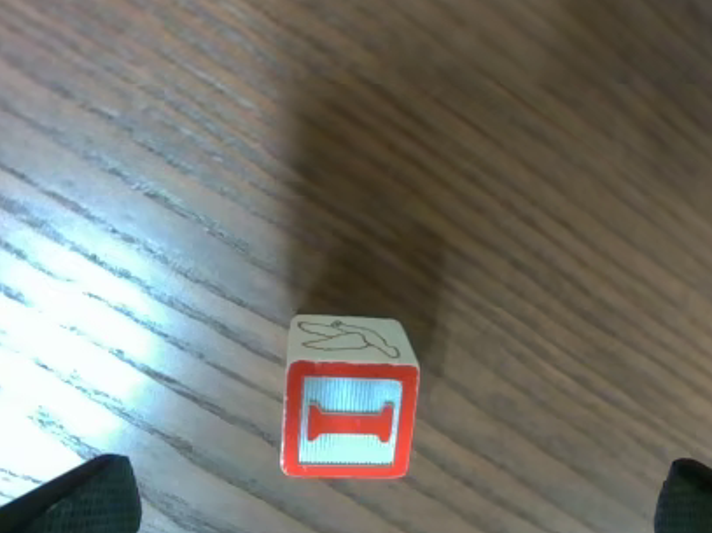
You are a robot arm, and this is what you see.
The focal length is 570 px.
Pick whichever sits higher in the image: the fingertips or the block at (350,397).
The block at (350,397).
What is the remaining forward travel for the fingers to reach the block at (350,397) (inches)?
1.3 inches.
